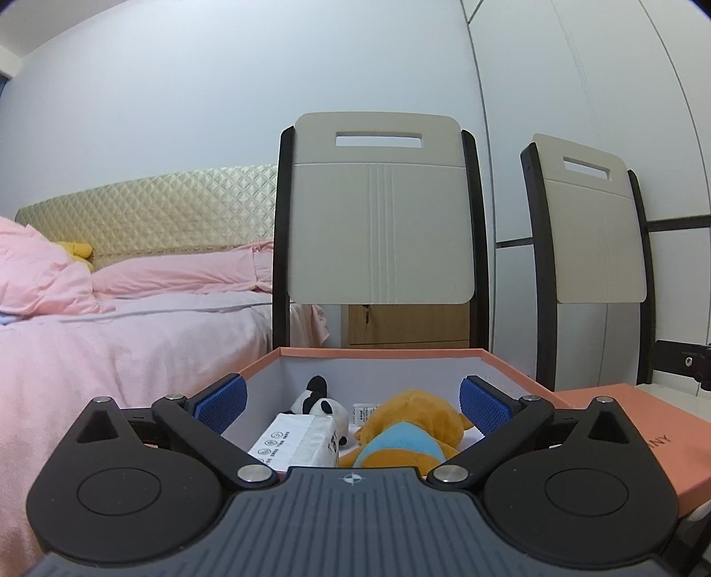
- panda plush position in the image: <315, 396>
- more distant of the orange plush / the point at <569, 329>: the point at <569, 329>
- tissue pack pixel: <296, 442>
